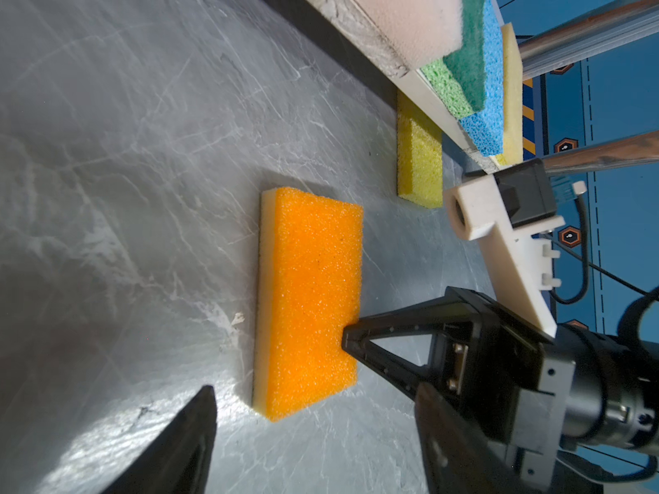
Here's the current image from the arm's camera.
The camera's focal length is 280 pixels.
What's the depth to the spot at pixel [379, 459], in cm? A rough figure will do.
roughly 25 centimetres
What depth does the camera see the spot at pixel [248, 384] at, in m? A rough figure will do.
roughly 0.15 metres
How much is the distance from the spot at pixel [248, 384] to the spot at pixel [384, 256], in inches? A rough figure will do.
roughly 6 inches
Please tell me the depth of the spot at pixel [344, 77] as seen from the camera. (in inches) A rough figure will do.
roughly 9 inches
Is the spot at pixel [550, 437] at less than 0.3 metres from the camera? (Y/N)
Y
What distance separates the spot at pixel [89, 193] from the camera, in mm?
roughly 103 millimetres
